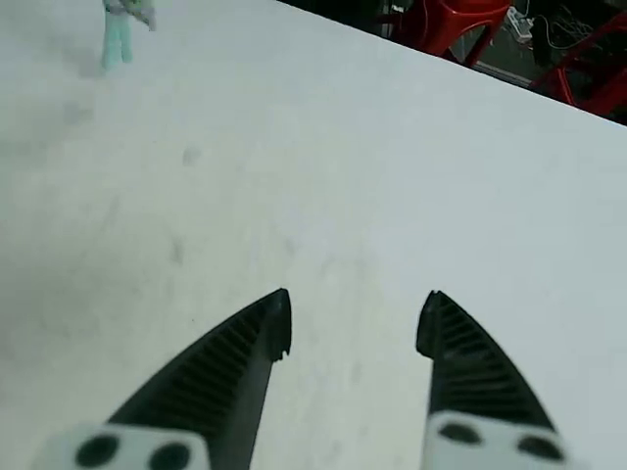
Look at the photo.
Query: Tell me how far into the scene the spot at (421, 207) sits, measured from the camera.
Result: 0.367 m
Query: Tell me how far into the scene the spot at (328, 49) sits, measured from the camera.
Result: 0.405 m
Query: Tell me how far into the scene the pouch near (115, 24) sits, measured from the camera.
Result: 0.331 m
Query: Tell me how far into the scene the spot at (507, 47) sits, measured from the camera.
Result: 1.710 m
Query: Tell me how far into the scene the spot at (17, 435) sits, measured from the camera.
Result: 0.226 m
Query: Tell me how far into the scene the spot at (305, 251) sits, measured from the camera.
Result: 0.317 m
